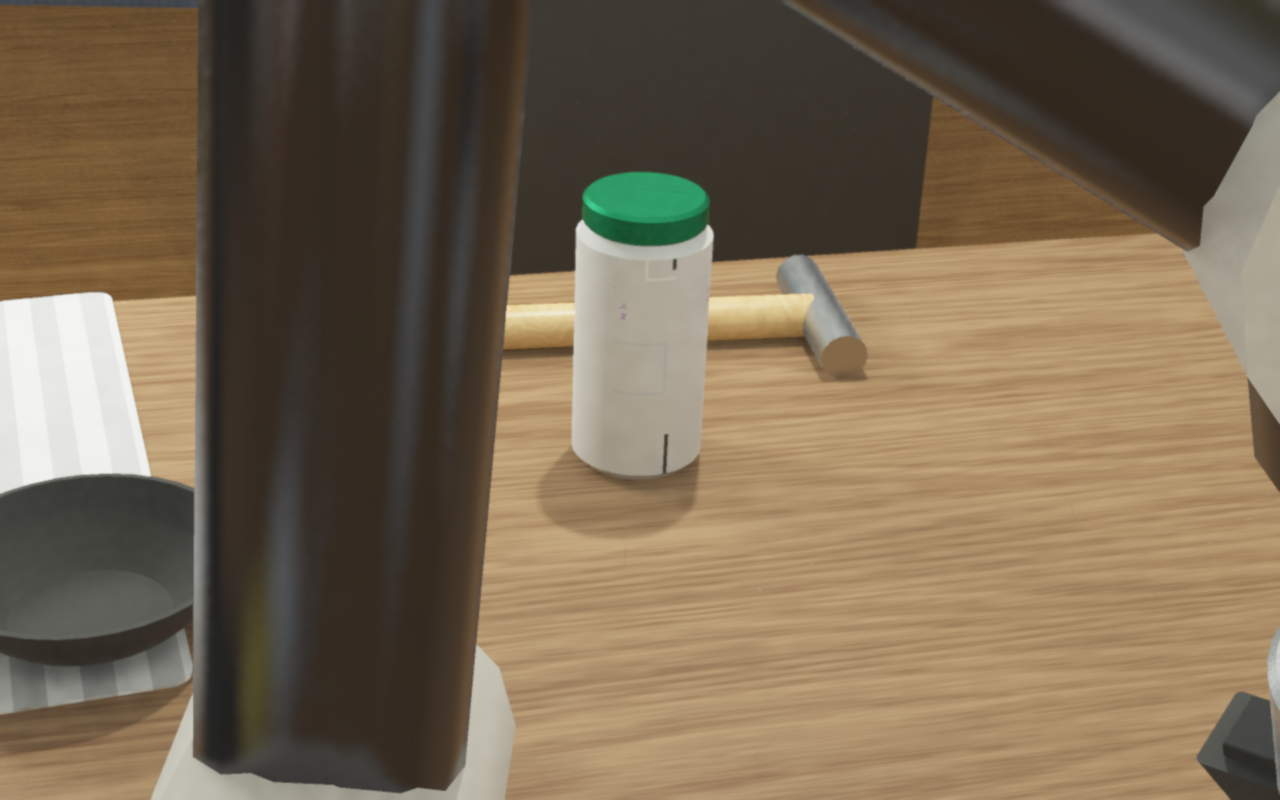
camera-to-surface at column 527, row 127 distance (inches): 85
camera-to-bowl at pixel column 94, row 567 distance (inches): 35
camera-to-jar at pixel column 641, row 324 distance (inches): 37
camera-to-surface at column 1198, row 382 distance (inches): 44
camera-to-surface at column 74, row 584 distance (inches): 35
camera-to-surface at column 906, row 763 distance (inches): 31
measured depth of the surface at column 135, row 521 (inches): 35
